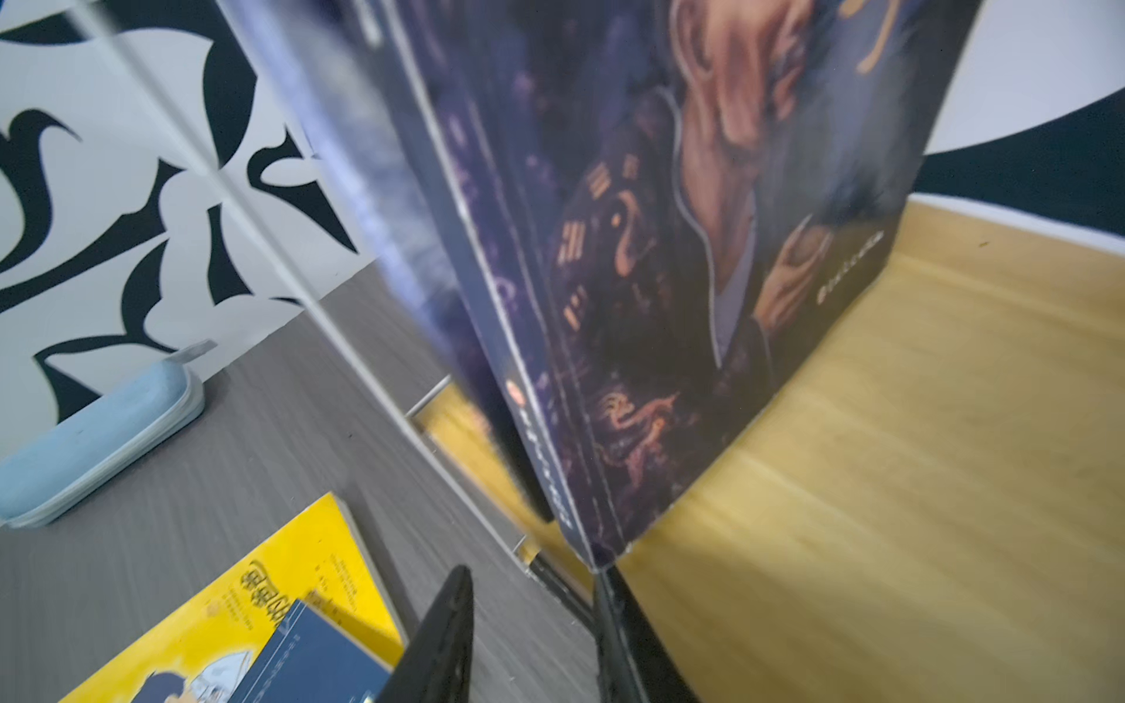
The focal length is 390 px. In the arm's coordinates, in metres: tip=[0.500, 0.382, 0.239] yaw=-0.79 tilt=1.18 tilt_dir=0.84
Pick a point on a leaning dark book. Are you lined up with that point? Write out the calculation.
Leaning dark book: at (670, 305)
Where the gripper would land if lowered straight down: (580, 666)
Error right in the picture ≈ 0.034 m
Error up in the picture ≈ 0.038 m
Picture right, in the arm's axes = (cos(yaw), sin(yaw)) = (cos(-0.79), sin(-0.79)) = (0.704, -0.710)
Picture up, in the arm's axes = (-sin(yaw), cos(yaw)) = (0.710, 0.704)
Move = error right · picture right + error up · picture up = 0.034 · (0.704, -0.710) + 0.038 · (0.710, 0.704) = (0.051, 0.003) m
New position = tip + move = (0.500, 0.382) + (0.051, 0.003) = (0.551, 0.385) m
Length of the move = √(0.051² + 0.003²) = 0.051 m
Lined up (within 0.02 m)? 0.051 ≥ 0.02, so no
